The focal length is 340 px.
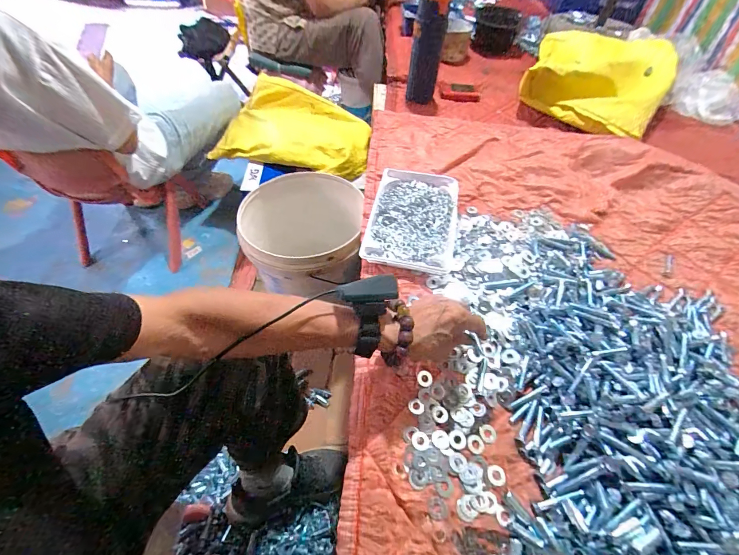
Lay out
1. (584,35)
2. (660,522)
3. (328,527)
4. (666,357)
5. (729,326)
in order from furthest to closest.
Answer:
(584,35), (328,527), (729,326), (666,357), (660,522)

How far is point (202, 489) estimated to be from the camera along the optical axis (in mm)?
749

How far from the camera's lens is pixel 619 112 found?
2.544ft

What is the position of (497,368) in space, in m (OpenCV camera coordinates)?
(0.179, 0.128, 0.482)

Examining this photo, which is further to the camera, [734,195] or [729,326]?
[734,195]

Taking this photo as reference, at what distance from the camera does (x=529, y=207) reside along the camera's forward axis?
2.198ft

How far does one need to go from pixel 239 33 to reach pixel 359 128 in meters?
0.650

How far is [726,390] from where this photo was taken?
43.0 centimetres

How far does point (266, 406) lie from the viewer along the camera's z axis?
1.824ft

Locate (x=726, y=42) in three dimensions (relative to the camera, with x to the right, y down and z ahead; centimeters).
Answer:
(91.3, -60.0, 87.6)

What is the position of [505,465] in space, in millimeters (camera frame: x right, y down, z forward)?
(164, 226, 413)

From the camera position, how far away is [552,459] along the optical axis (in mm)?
415

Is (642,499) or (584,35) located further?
(584,35)

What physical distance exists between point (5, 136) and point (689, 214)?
128.8cm

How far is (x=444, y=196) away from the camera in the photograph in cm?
66.1

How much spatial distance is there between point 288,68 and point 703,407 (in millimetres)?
1410

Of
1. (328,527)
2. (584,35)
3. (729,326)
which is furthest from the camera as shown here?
(584,35)

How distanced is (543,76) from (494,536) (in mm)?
870

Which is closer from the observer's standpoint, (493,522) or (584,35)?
(493,522)

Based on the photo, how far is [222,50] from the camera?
1195 millimetres

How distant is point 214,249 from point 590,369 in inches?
43.49

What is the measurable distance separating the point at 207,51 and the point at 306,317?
124.9cm

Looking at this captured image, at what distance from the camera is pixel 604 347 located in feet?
1.464
